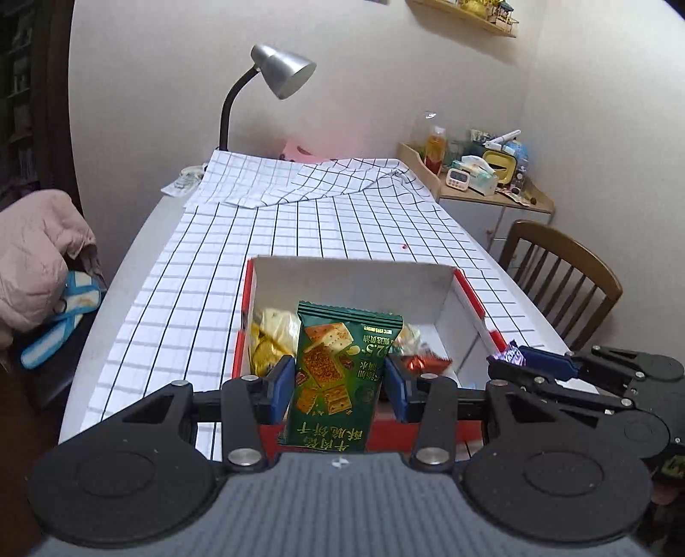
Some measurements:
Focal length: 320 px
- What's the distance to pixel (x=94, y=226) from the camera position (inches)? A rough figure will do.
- Estimated at 40 in.
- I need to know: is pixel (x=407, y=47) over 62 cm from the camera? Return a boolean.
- true
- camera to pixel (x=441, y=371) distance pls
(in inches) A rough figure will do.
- Estimated at 14 in.
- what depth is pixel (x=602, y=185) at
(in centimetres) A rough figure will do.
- It's 83 cm away.
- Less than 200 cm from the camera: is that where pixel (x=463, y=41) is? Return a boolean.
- true
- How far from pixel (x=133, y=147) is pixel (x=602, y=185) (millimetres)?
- Somewhere around 1695 mm.
